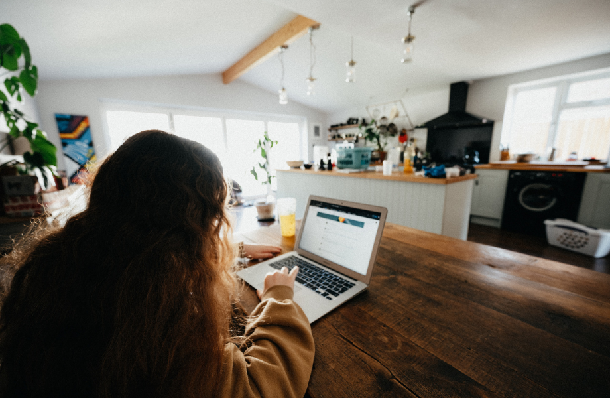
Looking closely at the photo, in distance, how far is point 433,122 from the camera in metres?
4.15

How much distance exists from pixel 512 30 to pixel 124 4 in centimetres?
376

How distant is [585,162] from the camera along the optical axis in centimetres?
294

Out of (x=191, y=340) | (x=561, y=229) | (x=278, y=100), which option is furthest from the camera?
(x=278, y=100)

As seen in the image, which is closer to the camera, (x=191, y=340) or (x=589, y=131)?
(x=191, y=340)

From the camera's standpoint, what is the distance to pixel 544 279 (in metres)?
0.68

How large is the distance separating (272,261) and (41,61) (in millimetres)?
3782

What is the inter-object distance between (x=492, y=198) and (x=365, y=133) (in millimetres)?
2539

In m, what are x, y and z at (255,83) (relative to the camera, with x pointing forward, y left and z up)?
(5.30, 1.15, 2.67)

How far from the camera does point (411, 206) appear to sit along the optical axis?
2086 mm

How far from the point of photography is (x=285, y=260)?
86 centimetres

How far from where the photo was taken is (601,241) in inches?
86.7

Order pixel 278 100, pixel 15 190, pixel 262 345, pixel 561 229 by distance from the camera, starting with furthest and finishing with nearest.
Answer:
pixel 278 100
pixel 561 229
pixel 15 190
pixel 262 345

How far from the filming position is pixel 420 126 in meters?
4.41

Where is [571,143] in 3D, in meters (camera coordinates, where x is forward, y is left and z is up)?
(3.25, -3.80, 0.79)

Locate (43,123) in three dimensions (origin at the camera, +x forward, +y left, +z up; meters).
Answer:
(3.24, 3.72, 1.07)

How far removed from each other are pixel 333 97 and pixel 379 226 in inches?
209

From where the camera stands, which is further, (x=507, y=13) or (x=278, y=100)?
(x=278, y=100)

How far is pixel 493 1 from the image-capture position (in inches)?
77.2

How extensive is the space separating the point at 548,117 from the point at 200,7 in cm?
490

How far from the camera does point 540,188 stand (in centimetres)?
288

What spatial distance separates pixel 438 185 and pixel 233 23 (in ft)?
10.3

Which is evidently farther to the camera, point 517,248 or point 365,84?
point 365,84
